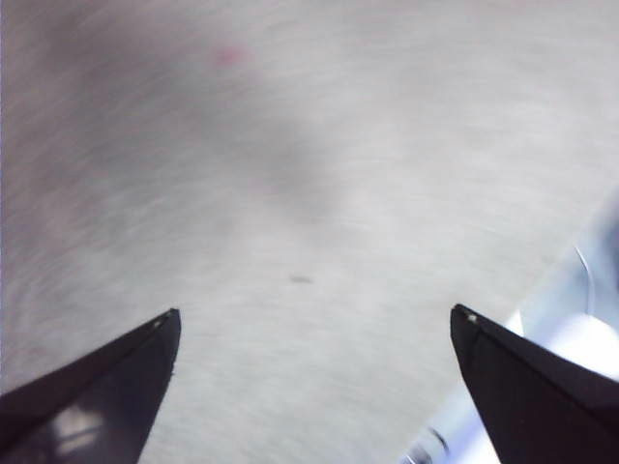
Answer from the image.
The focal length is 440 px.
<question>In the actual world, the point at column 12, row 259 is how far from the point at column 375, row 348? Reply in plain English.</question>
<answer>I'd say 19.7 cm.</answer>
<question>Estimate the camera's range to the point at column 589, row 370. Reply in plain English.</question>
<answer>That's 9.1 cm.</answer>
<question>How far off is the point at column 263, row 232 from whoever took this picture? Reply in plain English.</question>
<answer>24.9 cm from the camera.</answer>
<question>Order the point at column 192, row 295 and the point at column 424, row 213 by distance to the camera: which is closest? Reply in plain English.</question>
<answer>The point at column 192, row 295 is closer.</answer>
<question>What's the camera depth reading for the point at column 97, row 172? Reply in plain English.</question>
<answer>Depth: 22.5 cm.</answer>
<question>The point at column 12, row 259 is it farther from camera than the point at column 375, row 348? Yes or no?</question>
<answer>no</answer>
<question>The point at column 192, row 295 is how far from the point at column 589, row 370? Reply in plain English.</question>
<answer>It comes to 18.9 cm.</answer>
